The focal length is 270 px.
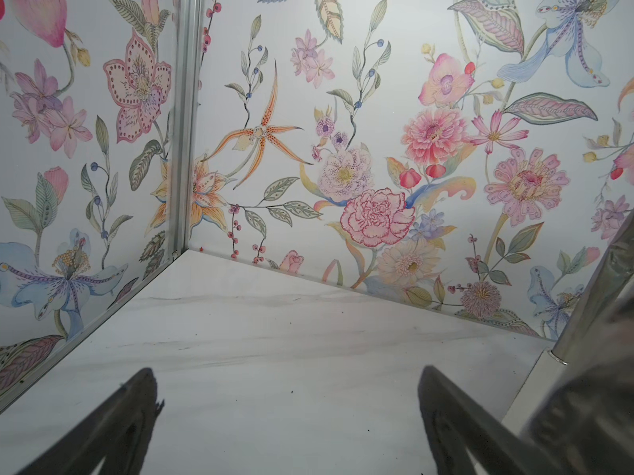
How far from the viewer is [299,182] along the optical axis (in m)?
0.595

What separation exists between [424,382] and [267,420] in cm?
27.3

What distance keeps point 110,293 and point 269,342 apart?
0.298m

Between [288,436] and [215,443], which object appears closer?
[215,443]

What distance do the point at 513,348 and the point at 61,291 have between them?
0.792 meters

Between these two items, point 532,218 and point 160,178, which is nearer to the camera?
point 160,178

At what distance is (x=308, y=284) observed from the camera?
23.28 inches

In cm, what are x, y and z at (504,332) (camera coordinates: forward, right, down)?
(63.0, 40.1, 19.1)

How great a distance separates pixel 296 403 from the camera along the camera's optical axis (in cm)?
33.7

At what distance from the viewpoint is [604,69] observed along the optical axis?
1.742ft

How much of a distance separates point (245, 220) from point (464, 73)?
0.523m

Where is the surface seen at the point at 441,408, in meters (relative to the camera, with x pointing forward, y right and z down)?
(0.088, 0.037, 0.049)

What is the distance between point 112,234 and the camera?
0.413 meters

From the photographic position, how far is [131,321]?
36.8 centimetres

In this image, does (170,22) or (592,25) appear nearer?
(170,22)

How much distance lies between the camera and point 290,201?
608 millimetres

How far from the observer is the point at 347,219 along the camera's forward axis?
62.2cm

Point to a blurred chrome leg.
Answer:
(629, 264)
